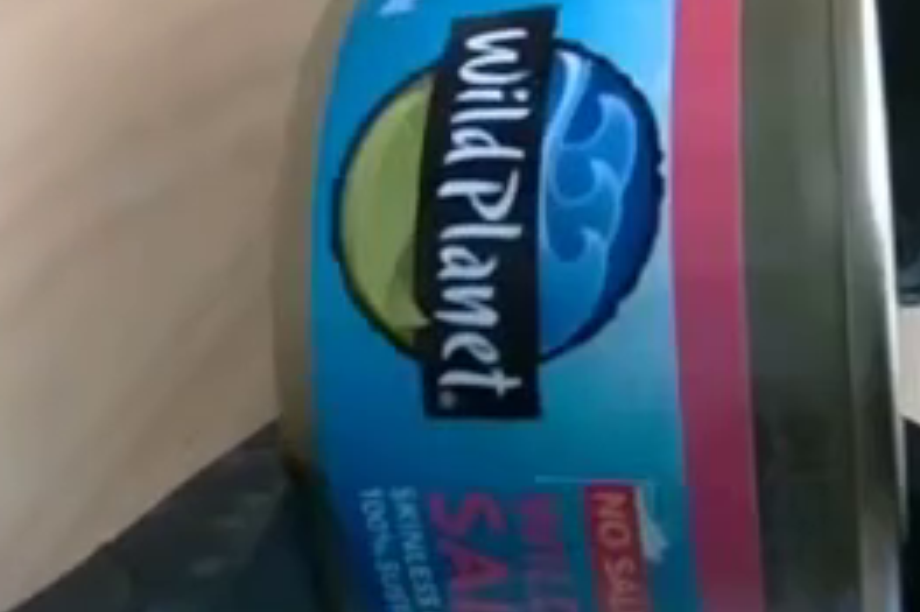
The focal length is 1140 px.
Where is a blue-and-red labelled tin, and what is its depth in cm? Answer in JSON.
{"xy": [585, 347], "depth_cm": 7.8}
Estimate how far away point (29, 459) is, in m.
0.091
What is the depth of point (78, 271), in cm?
9.6
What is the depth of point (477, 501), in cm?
8.3
